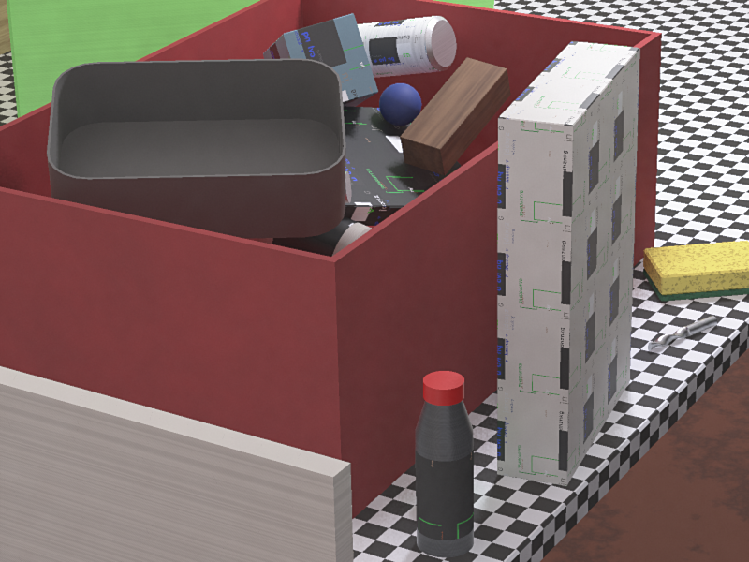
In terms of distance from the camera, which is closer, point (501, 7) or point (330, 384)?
point (330, 384)

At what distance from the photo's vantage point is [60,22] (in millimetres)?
2253

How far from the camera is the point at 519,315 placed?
1617 millimetres

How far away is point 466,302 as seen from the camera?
1730 mm

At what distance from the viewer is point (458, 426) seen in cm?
153.3

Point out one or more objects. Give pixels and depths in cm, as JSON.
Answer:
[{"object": "sponge", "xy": [697, 270], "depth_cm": 197.0}, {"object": "ball", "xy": [400, 104], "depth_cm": 197.2}]

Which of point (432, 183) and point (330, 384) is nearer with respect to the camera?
point (330, 384)

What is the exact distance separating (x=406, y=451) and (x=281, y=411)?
5.21 inches

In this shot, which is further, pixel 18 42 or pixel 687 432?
pixel 687 432

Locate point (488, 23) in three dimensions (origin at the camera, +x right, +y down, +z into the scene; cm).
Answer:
(11.1, -25.1, 207.8)

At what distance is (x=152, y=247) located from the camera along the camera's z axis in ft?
5.269

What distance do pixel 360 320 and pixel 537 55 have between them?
0.573m

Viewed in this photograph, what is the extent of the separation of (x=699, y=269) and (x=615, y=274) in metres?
0.271

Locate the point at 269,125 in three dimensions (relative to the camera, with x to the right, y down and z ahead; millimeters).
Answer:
(-91, -135, 1842)

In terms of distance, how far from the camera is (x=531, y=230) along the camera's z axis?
1.585 m

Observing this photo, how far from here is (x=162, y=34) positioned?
2.277m

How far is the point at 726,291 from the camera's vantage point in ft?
6.482

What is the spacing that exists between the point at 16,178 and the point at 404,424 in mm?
415
